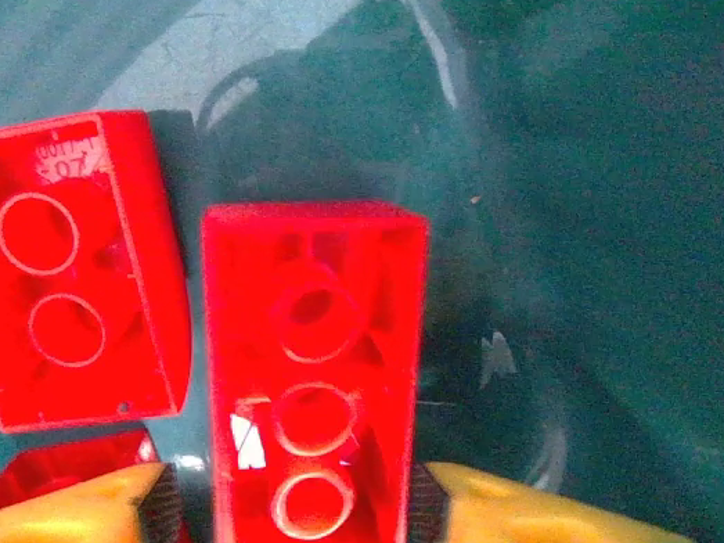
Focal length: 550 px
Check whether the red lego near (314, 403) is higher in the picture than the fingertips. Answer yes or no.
yes

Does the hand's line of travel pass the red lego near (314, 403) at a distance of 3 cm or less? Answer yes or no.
yes

